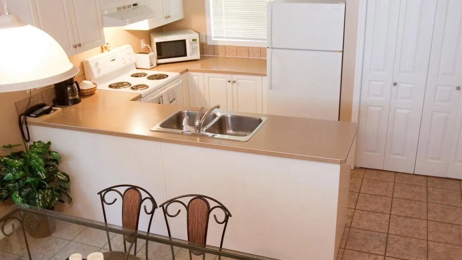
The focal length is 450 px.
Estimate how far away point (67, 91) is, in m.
4.031
